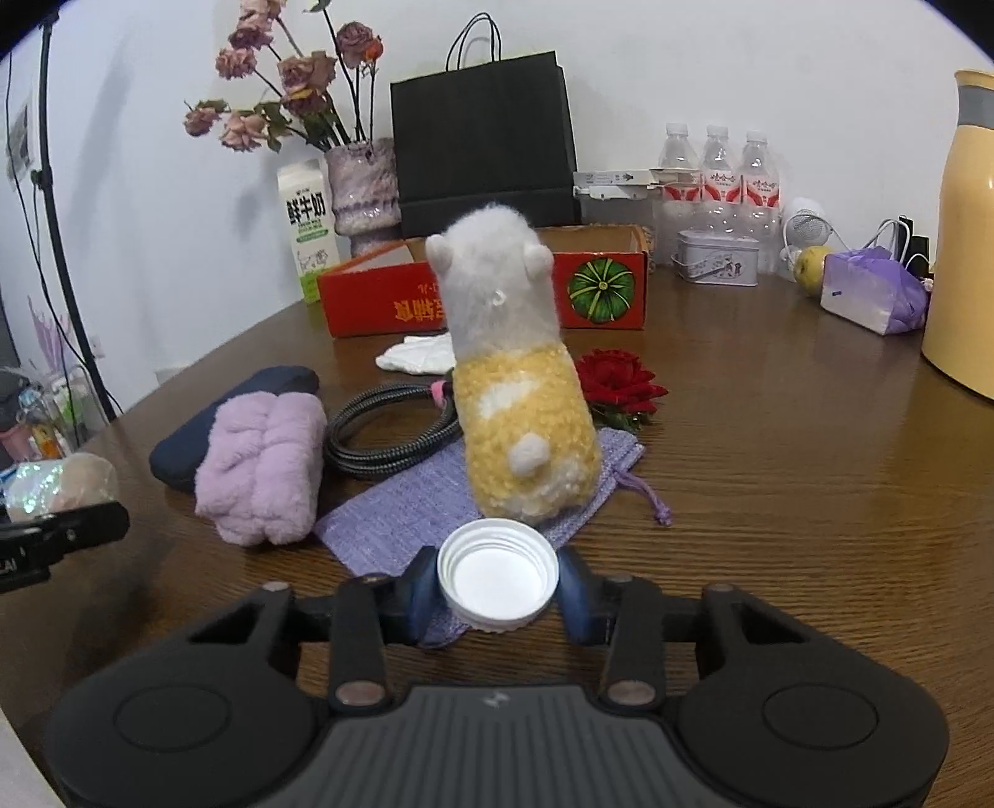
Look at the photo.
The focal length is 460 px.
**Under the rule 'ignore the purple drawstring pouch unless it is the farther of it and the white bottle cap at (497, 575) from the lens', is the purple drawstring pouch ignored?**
No

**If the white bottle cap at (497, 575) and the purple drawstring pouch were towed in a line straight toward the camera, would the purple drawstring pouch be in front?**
No

